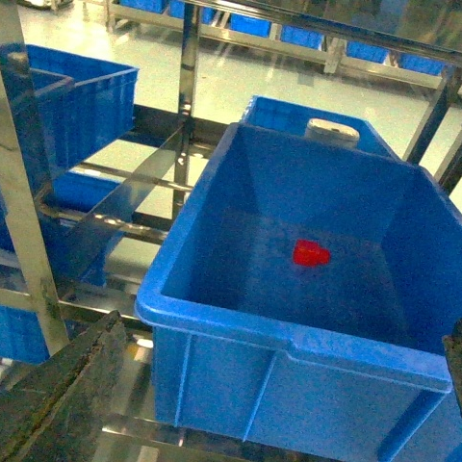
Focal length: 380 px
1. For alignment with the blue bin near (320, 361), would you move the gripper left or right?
Right
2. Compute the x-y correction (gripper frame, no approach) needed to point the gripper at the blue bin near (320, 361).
Right by 37 millimeters, down by 137 millimeters
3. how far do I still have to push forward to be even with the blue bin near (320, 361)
111 millimeters
